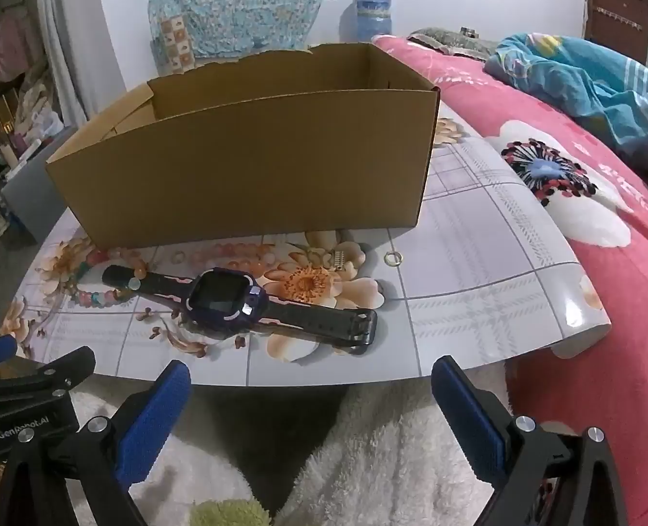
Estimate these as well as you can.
Give an estimate of the distance between point column 484, row 437 and point column 344, row 521. Measure in centimeters. Roughly is fine. Write numbers in words. fifteen centimetres
How much distance separates the camera from point column 199, row 156, in centimeters? Roughly is fine. Write numbers in words. seventeen centimetres
What is the Euclidean distance between point column 199, row 156 and point column 246, row 463, in centimeters? Roughly is fine. Write numbers in words. twenty-five centimetres
How far off is point column 344, row 521 from whoever took this picture, in centimeters? Roughly is fine. Write numbers in words. fourteen centimetres
depth from camera for point column 212, row 124
Measure in centimeters. Roughly is fine. Write numbers in words. sixteen centimetres
What distance is point column 246, row 463 from the camera at, in centimeters? Roughly is fine. Write numbers in words. twenty-one centimetres
Is point column 400, row 280 more remote from the camera than point column 498, row 149? no
